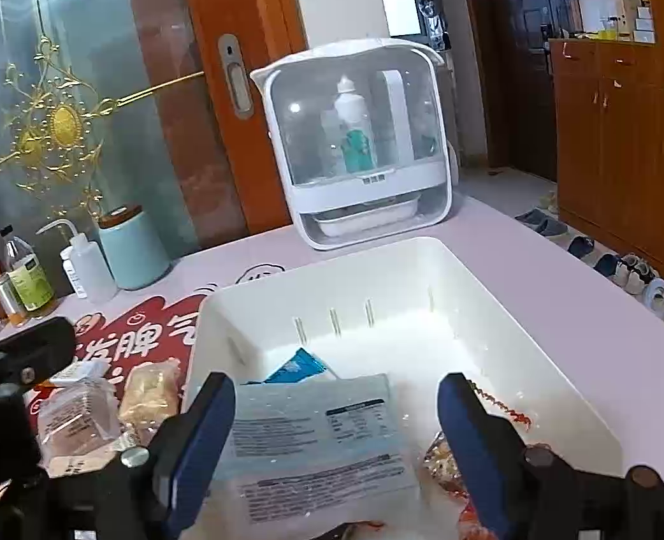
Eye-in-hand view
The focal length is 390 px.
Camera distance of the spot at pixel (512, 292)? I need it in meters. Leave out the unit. 0.423
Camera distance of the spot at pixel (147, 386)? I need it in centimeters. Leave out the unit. 35.9
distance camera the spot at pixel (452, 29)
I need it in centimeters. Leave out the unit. 272.7
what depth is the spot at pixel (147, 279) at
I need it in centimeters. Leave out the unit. 64.0
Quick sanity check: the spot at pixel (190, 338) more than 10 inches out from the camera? yes
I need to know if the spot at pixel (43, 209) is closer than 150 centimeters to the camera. yes
